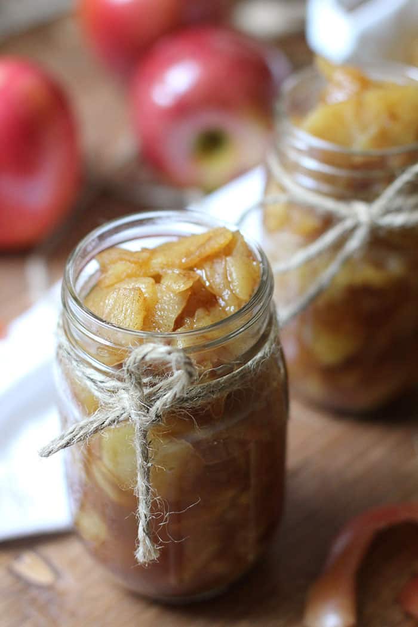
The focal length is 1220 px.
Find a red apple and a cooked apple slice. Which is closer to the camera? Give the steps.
Red apple: at (204, 105), depth ≈ 63.7 cm
Cooked apple slice: at (189, 250), depth ≈ 38.4 cm
Comparison: 38.4 < 63.7
Closer: cooked apple slice
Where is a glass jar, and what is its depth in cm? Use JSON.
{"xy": [188, 443], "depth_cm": 37.4}
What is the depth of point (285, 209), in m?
0.458
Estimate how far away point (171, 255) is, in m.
0.385
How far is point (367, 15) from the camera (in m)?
0.501
